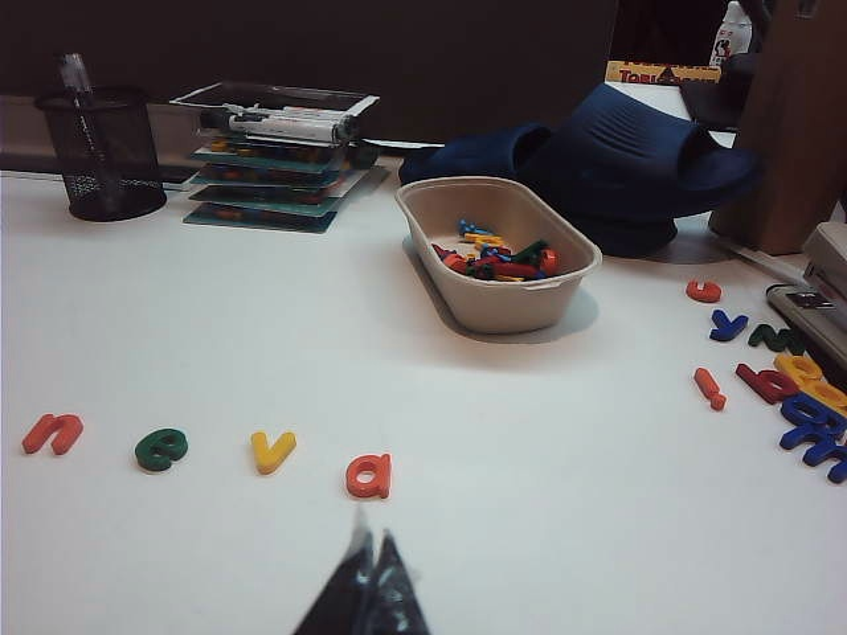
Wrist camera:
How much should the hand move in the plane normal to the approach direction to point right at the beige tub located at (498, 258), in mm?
51 mm right, 112 mm down.
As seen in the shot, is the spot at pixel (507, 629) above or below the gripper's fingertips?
Below.
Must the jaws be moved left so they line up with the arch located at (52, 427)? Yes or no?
Yes.
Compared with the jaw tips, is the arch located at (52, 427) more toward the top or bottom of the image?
Top.
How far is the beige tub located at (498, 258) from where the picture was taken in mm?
439 mm.
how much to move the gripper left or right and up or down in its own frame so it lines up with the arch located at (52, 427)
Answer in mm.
192 mm left, 132 mm down.
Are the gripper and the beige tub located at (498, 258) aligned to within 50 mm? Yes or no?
No.
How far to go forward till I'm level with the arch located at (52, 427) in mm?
171 mm.
